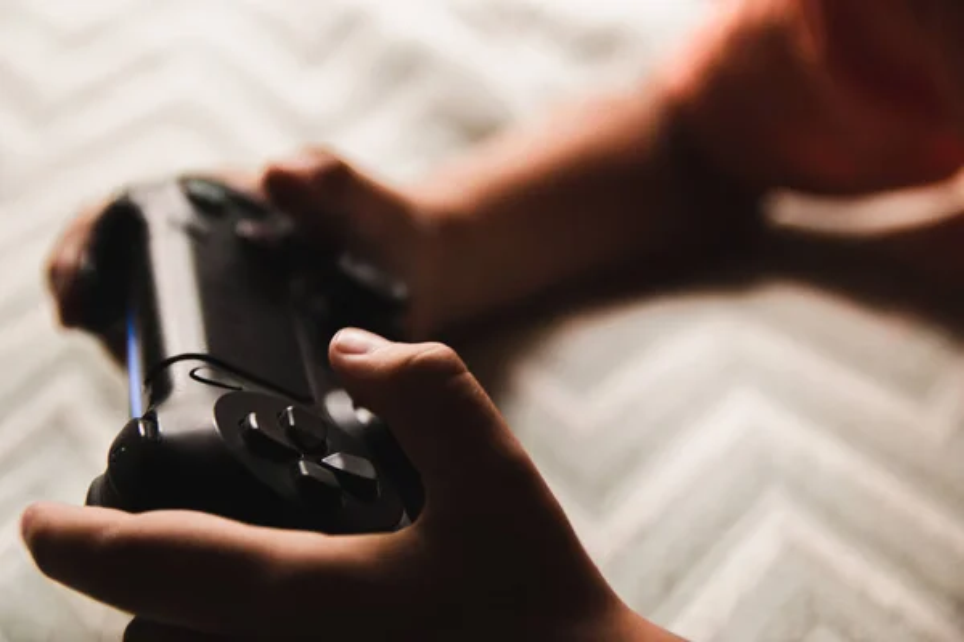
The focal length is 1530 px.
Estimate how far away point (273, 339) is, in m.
0.36
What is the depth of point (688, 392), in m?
0.42
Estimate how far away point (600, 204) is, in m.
0.47
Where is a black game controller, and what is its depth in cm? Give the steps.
Pixel: (241, 365)
Opposite edges: (135, 188), (338, 532)
Size in the image = sqrt((338 - 135)**2 + (532 - 188)**2) = 399 px
Actual size ~ 9.0 cm
Distance = focal length * actual size / size in the image = 1530 * 9.0 / 399 = 34.5 cm
